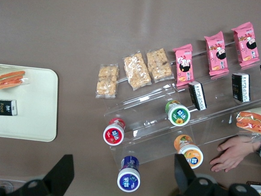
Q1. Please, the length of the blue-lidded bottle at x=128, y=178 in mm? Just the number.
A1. 93

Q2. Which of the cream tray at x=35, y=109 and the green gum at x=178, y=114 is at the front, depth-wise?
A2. green gum

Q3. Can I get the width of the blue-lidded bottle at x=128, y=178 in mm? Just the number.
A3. 51

